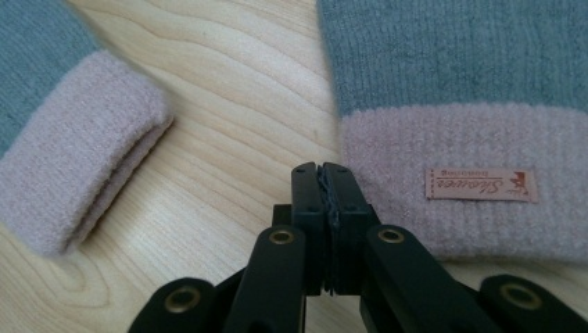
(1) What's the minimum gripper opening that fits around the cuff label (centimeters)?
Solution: Around 1.0 centimeters across.
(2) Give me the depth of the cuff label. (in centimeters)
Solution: The depth is 10.5 centimeters.
